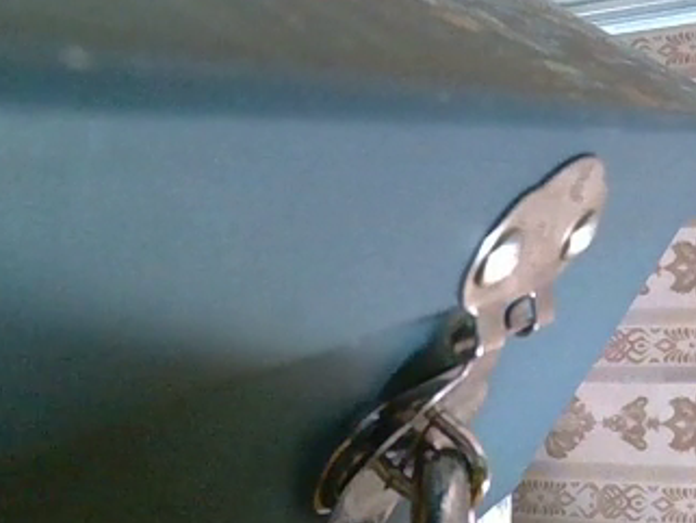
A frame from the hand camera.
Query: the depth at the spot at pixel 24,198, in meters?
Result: around 0.04 meters
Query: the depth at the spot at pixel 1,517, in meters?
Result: around 0.05 meters
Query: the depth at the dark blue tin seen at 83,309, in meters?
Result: around 0.05 meters
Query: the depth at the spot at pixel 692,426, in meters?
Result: around 0.69 meters
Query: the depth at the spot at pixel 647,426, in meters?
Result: around 0.71 meters
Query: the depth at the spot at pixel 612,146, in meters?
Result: around 0.09 meters
